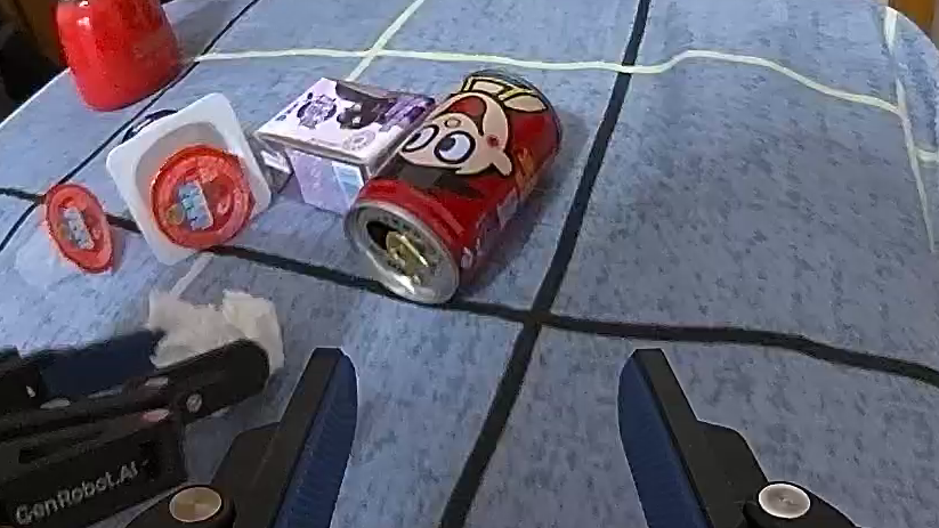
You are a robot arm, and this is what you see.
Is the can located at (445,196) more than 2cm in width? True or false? True.
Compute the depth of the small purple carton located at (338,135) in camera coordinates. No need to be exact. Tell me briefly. Roughly 29cm.
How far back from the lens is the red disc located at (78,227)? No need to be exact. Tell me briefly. 30cm or so.
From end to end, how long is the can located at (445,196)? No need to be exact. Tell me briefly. Approximately 10cm.
